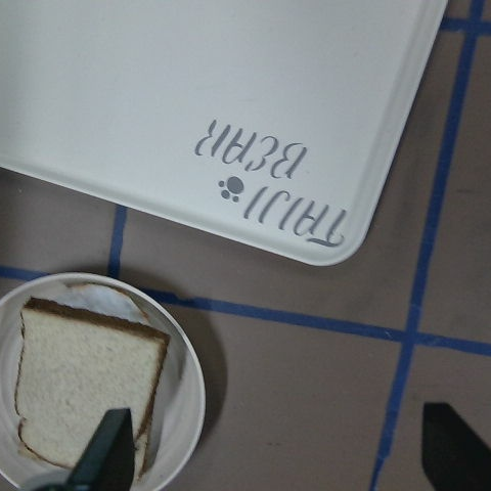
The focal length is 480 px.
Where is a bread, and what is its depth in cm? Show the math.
Pixel: (88, 363)
Edges: (18, 376), (154, 401)
Span in the image = √((154 − 18)² + (401 − 376)²) = 138 px
Physical span ≈ 10.7 cm
Depth = focal length × physical span / span in the image = 480 × 10.7 / 138 = 37.2 cm
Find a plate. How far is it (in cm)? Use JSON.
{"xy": [244, 122], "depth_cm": 37.1}
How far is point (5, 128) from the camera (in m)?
0.39
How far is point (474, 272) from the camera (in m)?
0.37
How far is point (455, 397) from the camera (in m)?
0.38
